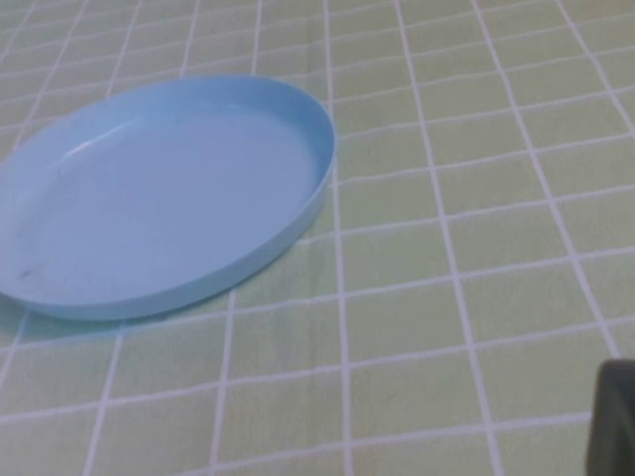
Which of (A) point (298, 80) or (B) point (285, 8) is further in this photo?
(B) point (285, 8)

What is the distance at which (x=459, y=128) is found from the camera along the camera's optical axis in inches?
16.27

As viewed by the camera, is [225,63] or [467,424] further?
[225,63]

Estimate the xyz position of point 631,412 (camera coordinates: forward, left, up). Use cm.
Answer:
(9.7, -3.8, -2.1)

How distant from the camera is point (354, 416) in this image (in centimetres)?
28.3

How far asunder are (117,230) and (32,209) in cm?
5.6

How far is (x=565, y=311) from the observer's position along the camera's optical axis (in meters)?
0.307

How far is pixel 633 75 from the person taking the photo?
427 mm

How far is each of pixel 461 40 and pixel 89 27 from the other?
0.271 meters

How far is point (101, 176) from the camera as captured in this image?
428 millimetres

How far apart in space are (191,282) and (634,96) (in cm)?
24.7

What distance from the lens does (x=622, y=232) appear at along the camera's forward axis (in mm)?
336

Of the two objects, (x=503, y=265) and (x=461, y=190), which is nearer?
(x=503, y=265)

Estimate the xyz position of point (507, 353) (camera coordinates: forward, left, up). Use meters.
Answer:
(0.295, -0.071, -0.043)

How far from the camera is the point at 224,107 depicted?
459mm

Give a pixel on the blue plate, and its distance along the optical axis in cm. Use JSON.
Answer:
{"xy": [153, 196], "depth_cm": 40.6}

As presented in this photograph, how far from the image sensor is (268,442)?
28.0cm

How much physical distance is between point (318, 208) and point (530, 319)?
0.112m
